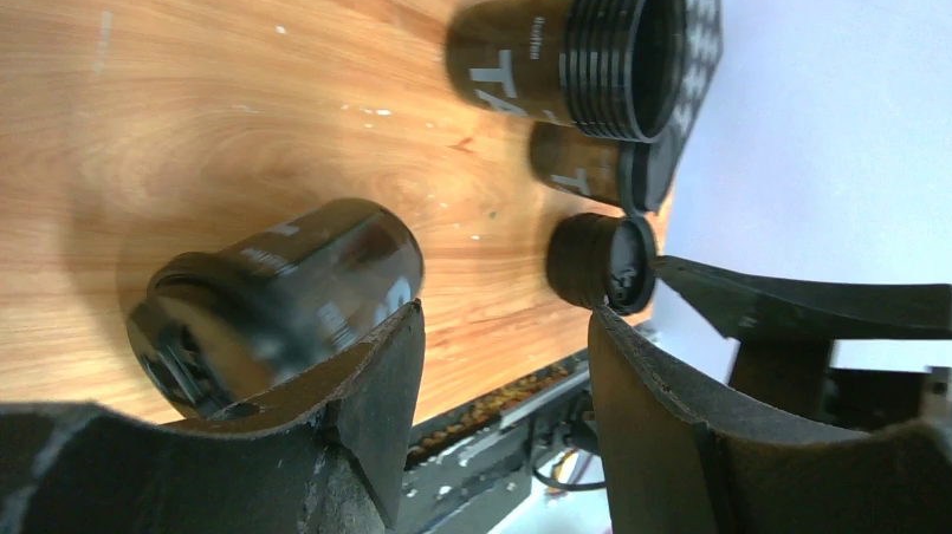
Q: gripper has to go left to reach the cup @ (256, 308)?
A: Yes.
Q: What is the forward (approach-axis) distance from the jaw tips to the cup @ (256, 308)? Reply in plain English.
A: 12 millimetres.
